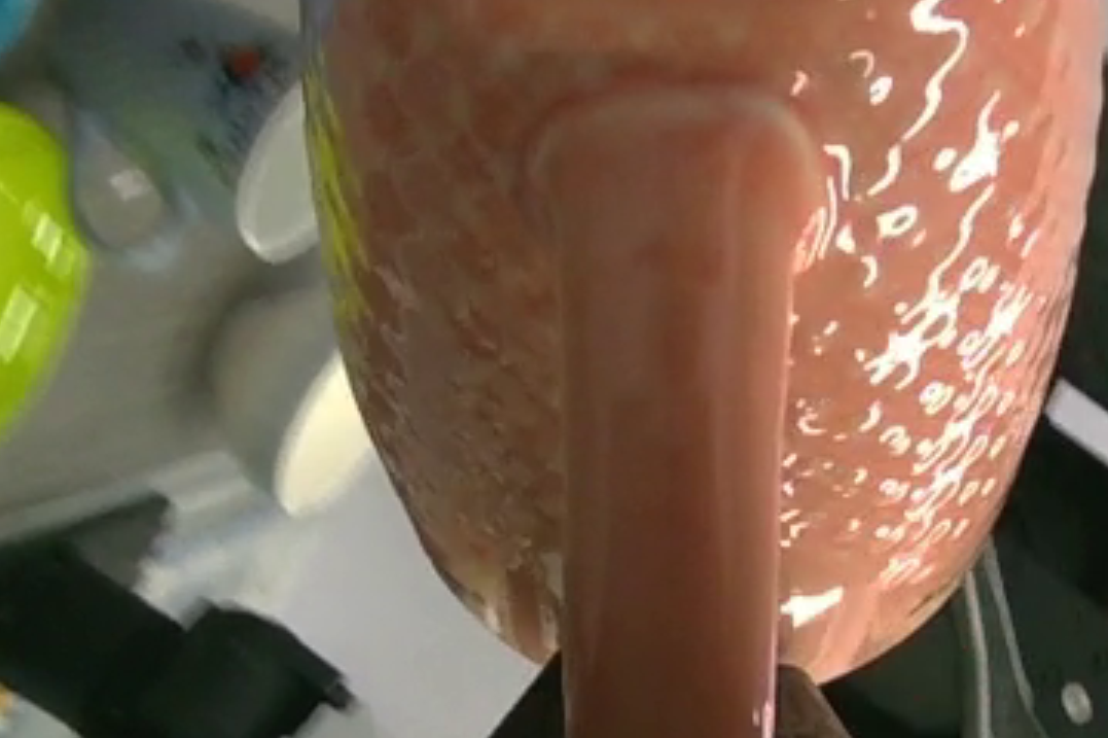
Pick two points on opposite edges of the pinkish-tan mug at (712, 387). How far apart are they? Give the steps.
Real span ≈ 6.1 cm
Edges: (356, 387), (1044, 387)
Span in pixels = 1044 − 356 = 688 px
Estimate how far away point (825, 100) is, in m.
0.083
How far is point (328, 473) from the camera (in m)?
0.690
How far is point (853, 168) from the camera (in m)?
0.087
